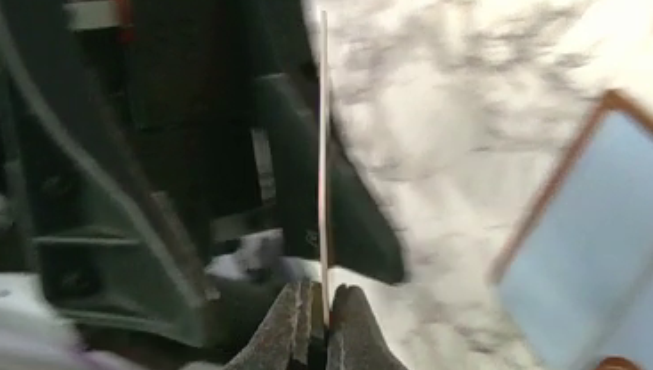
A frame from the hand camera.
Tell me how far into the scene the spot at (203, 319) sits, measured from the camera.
Approximately 0.191 metres.
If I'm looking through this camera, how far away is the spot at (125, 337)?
Approximately 0.458 metres.
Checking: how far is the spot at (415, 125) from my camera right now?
Approximately 0.468 metres.
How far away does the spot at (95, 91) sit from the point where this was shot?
Approximately 0.228 metres.
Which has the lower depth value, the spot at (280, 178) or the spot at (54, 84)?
The spot at (54, 84).
